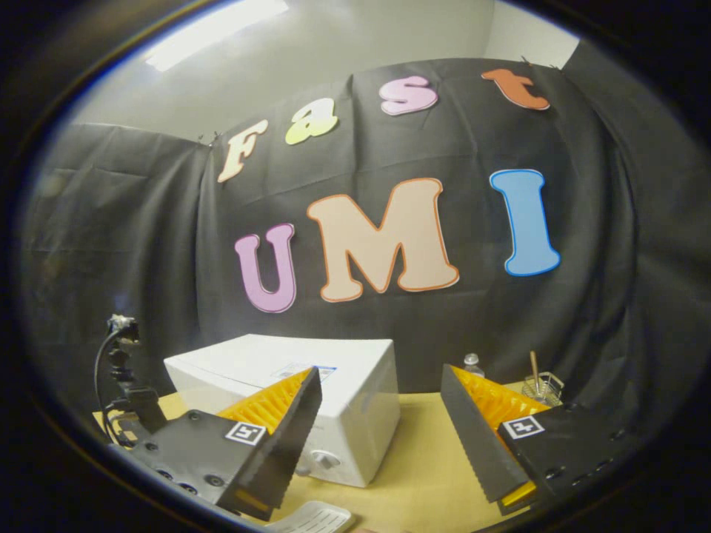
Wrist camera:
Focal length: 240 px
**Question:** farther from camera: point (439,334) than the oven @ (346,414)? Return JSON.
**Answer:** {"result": true}

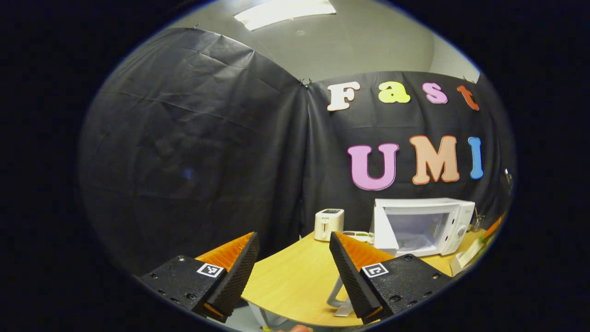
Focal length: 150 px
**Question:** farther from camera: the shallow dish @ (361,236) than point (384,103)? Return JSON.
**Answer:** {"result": false}

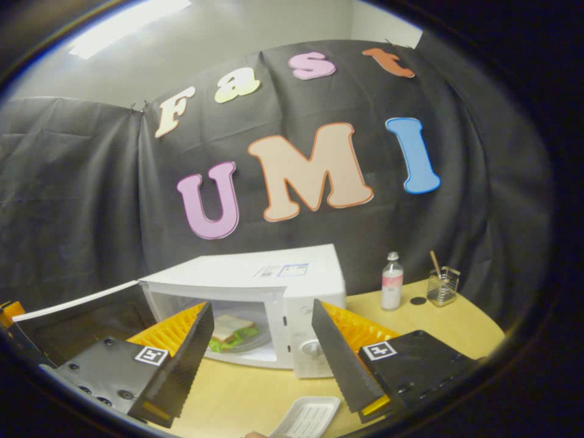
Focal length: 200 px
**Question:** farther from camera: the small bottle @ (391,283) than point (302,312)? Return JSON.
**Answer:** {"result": true}

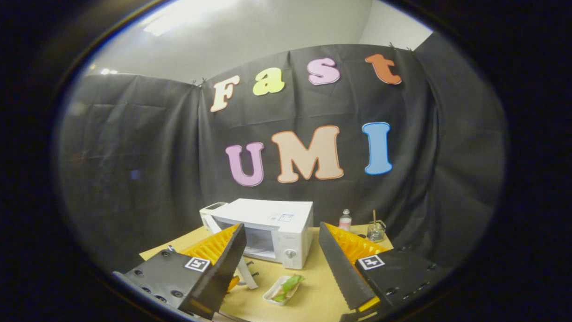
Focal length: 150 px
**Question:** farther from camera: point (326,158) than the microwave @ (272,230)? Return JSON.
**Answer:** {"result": true}

